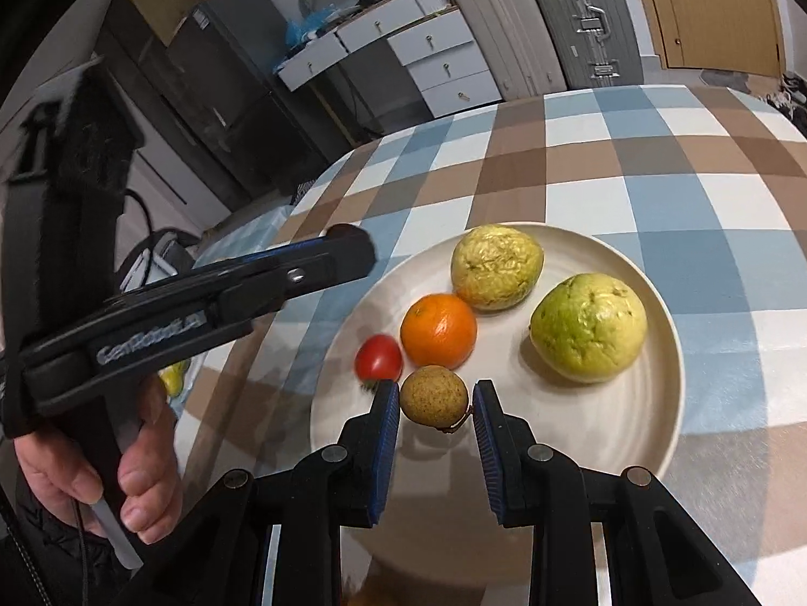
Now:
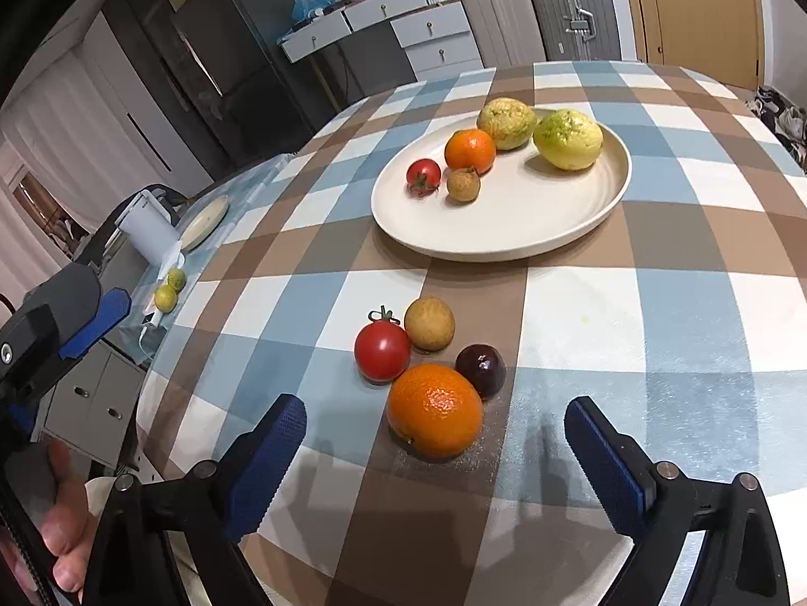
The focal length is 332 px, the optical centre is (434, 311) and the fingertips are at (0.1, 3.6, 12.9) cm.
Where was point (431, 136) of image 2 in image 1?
[399, 274]
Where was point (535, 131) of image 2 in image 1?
[533, 325]
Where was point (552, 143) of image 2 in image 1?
[558, 357]
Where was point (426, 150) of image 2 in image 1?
[392, 297]
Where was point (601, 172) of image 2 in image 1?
[636, 375]
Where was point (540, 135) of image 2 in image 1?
[541, 339]
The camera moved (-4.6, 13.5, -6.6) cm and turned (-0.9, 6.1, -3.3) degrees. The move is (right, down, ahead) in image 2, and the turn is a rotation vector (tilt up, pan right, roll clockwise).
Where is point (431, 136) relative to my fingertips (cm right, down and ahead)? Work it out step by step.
In image 1: (399, 274)
Lens distortion: too large to triangulate
Depth by eye ≈ 29.0 cm
Right of the camera ≈ -0.2 cm
Down from the camera ≈ -16.9 cm
Offset = (right, down, depth) - fingertips = (-0.2, -16.9, 29.0) - (0.1, 3.6, 12.9) = (-0.3, -20.5, 16.1) cm
Is that point where the fingertips would close? no
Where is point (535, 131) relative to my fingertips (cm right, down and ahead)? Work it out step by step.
In image 1: (533, 325)
Lens distortion: too large to triangulate
Depth by eye ≈ 20.5 cm
Right of the camera ≈ 7.3 cm
Down from the camera ≈ -12.9 cm
Offset = (right, down, depth) - fingertips = (7.3, -12.9, 20.5) - (0.1, 3.6, 12.9) = (7.2, -16.5, 7.6) cm
Is that point where the fingertips would close? no
